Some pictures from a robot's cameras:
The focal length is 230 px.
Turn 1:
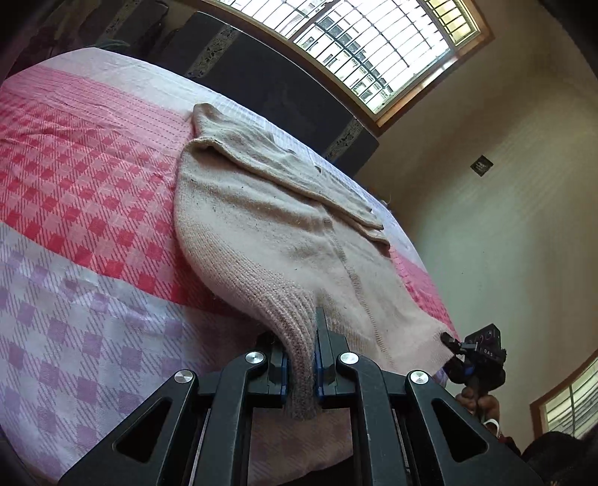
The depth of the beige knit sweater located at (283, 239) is 26.1 cm.
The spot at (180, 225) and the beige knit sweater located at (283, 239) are 12.5 cm apart.
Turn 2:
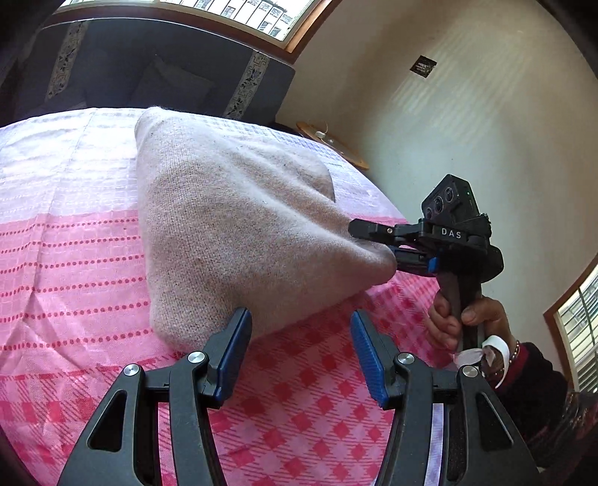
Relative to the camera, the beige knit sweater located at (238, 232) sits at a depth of 12.6 cm.
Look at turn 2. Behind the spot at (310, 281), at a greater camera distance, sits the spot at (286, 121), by 132.3 cm.
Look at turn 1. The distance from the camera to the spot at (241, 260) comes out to 12.9 cm.
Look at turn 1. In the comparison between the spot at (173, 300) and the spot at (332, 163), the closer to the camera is the spot at (173, 300).
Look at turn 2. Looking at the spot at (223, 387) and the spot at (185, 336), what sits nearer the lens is the spot at (223, 387).
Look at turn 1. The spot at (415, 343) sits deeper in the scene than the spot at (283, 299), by 19.3 cm.
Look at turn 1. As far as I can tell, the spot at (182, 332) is 12.9 cm from the camera.
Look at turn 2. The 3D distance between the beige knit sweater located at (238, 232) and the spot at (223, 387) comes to 8.3 cm.
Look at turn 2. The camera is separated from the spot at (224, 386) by 6.9 cm.
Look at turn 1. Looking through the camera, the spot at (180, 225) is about 16.0 cm away.
